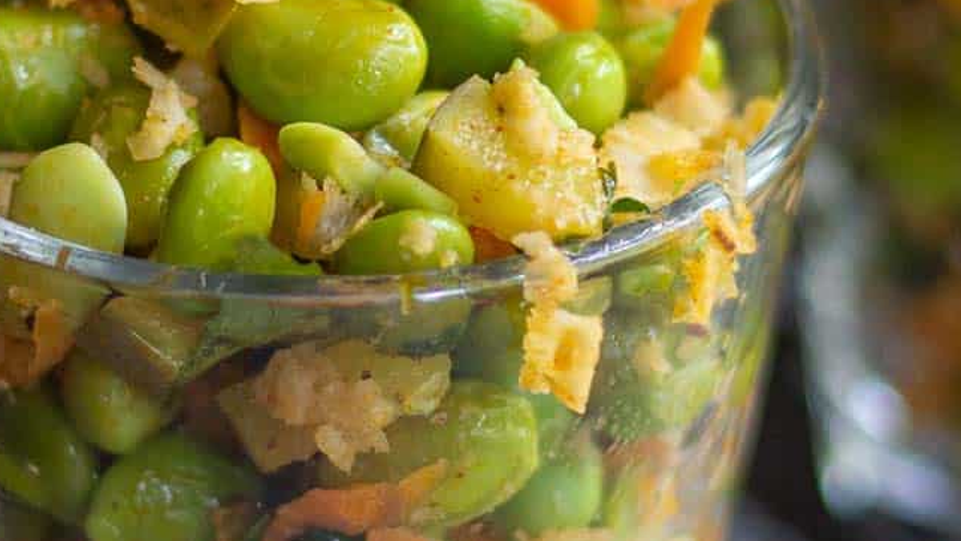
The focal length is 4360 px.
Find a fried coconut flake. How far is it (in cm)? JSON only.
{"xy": [329, 402], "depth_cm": 29.2}
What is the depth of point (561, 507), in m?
0.301
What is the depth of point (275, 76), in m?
0.300
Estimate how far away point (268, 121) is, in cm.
30.5
